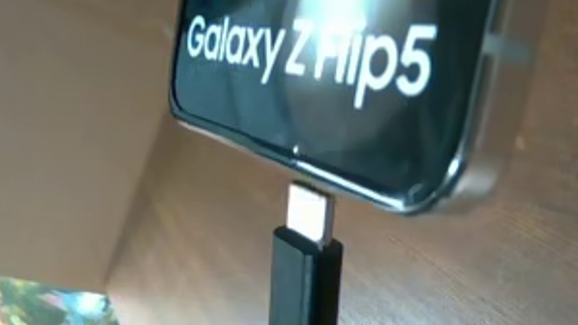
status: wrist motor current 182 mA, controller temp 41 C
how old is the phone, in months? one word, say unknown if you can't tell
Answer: Unknown
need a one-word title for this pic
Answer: Connecting
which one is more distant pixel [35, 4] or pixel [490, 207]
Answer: pixel [35, 4]
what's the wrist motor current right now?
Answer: The wrist motor current is 182 mA.
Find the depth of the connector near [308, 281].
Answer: 3.4 in
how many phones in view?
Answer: just one
